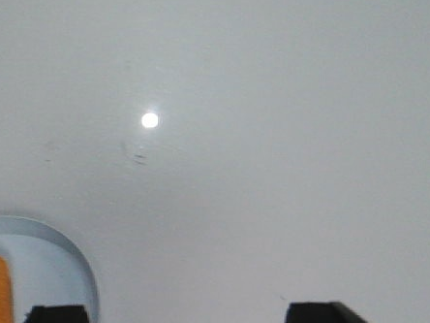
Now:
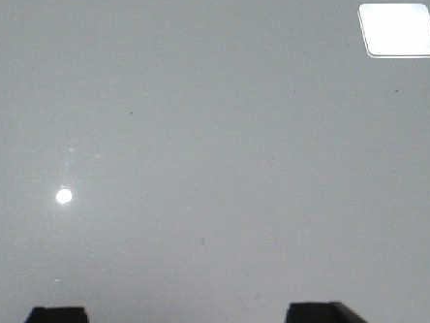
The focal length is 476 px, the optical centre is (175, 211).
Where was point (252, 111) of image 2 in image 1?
out of view
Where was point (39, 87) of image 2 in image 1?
[206, 237]
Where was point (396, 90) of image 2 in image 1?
out of view
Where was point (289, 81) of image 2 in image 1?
out of view
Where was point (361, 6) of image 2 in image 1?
out of view
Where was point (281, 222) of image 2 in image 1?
out of view
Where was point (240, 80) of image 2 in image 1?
[407, 310]
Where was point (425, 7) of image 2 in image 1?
out of view
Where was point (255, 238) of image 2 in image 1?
out of view
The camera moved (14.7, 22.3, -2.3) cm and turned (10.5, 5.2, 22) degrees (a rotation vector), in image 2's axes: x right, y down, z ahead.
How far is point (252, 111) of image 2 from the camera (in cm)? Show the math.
Match in image 1: out of view, so can't triangulate
Depth by eye ≈ 45.6 cm
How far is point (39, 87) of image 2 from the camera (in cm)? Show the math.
Match in image 1: (206, 237)
Lens distortion: small
Without the rotation = (206, 237) rotated by (-10.5, -5.2, -22) degrees = (188, 318)
Disparity in y = 318 - 87 = 231 px
Pixels from centre = 318 - 211 = 107 px
Depth = (focal length × move down - pixels from centre × move ahead) / disparity = (476 × 22.3 - 107 × (-2.3)) / 231 = (10614.8 - (-246.1)) / 231 = 10860.9 / 231 = 47.0 cm
